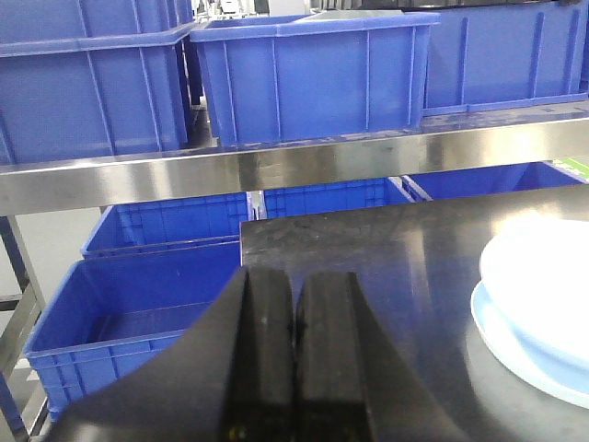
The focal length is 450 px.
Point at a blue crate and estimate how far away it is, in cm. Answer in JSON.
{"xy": [120, 308], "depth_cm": 122.5}
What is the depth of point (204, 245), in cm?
119.5
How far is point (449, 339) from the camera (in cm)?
40.5
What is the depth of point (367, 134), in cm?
67.0
